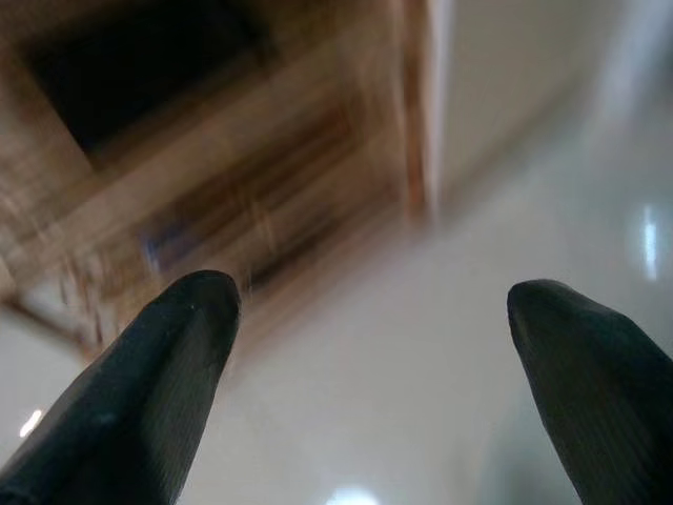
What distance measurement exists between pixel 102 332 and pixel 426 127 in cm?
60.2

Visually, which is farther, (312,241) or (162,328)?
(312,241)

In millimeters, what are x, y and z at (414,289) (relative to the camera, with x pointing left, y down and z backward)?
(-142, 69, -802)

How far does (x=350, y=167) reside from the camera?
768mm

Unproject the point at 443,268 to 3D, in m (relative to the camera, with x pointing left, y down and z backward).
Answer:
(-0.197, 0.030, -0.810)

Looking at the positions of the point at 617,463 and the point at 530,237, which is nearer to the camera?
the point at 617,463

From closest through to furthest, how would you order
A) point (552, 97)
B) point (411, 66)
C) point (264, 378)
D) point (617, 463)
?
point (617, 463) → point (411, 66) → point (264, 378) → point (552, 97)

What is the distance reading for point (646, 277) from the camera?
77.1cm

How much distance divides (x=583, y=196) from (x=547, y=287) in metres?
0.863

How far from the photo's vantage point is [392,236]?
86.3 cm

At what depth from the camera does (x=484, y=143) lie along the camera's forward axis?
0.890 meters

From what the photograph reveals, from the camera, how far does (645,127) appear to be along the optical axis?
86.9 centimetres

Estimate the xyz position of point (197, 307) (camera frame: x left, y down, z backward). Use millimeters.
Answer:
(25, 10, -76)

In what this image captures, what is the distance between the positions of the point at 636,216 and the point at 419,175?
1.359ft

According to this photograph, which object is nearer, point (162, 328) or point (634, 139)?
point (162, 328)

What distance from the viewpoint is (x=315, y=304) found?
83.1cm

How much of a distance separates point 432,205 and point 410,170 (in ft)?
0.297

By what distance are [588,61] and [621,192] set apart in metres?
0.308

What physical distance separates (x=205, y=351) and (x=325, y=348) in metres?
0.725

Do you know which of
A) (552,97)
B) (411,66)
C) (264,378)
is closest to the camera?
(411,66)

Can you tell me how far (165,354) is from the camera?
0.065m

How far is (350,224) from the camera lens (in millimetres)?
871

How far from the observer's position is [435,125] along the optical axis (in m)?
0.751
